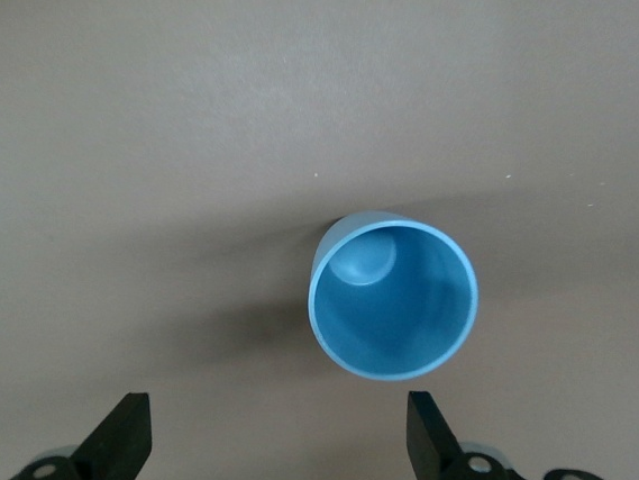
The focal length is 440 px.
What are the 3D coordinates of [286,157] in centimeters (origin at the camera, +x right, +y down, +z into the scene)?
(-2.1, -5.2, 27.7)

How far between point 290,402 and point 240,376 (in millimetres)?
41

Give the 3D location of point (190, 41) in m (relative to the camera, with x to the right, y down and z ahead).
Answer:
(-0.077, -0.119, 0.256)

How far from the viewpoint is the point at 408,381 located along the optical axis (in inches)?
12.38

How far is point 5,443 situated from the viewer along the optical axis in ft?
1.012

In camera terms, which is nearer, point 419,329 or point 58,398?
point 419,329

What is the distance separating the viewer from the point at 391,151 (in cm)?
28.0

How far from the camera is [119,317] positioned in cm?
29.5

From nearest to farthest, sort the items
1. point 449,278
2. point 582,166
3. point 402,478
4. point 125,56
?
point 449,278 < point 125,56 < point 582,166 < point 402,478

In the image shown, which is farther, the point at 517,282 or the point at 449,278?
the point at 517,282

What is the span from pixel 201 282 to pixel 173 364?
6.5 centimetres

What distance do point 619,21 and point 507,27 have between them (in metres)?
0.069

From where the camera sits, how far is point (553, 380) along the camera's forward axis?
0.325m

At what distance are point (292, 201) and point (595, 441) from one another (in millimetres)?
294

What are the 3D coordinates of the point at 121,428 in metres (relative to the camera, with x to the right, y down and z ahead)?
(-0.058, 0.056, 0.126)

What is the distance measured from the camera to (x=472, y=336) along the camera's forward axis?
12.36 inches

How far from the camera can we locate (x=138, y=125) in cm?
26.6

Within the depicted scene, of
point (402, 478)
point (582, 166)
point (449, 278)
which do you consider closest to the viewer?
point (449, 278)

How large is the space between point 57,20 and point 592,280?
0.385 meters

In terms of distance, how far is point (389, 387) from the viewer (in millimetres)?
315

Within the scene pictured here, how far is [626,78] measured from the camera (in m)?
0.277

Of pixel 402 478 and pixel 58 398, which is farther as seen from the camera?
pixel 402 478

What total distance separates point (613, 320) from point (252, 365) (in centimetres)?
26.2
